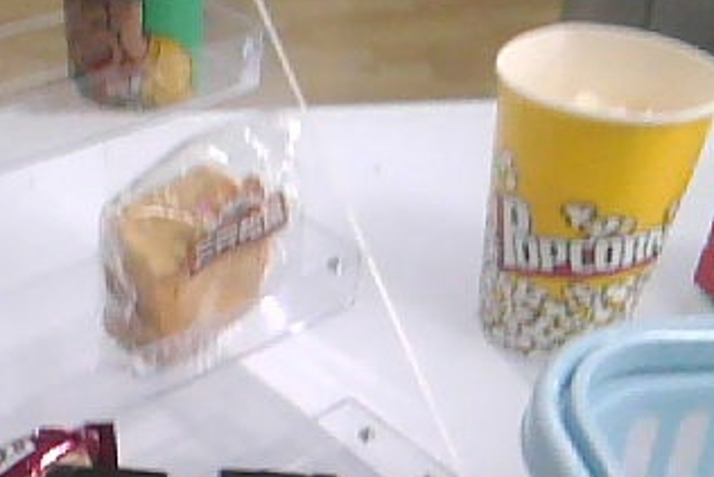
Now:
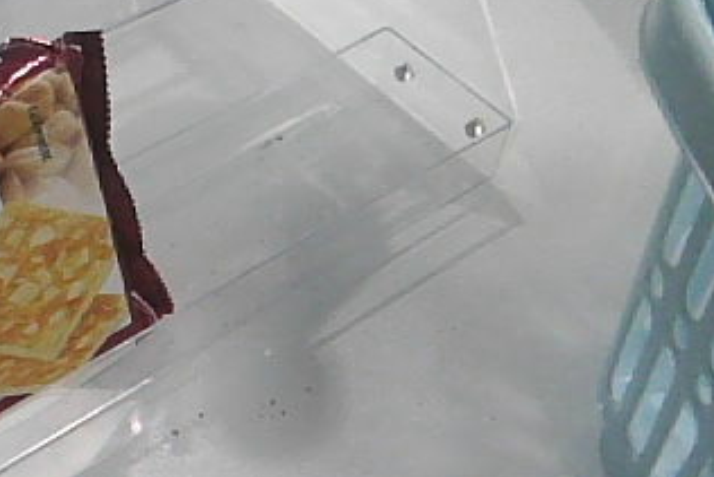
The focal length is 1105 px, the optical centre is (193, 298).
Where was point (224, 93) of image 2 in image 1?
[216, 453]
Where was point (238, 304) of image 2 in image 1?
out of view
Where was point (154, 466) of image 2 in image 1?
out of view
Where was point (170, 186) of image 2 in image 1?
out of view
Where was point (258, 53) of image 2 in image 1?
[245, 417]
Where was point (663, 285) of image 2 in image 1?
out of view
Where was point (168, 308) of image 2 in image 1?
out of view
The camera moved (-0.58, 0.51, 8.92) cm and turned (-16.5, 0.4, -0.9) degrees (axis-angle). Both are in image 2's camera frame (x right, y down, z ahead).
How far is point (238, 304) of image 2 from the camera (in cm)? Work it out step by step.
Match in image 1: out of view, so can't triangulate
Depth by eye ~ 44.4 cm
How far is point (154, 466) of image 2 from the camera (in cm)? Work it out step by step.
Match in image 1: out of view, so can't triangulate
Depth by eye ~ 39.8 cm
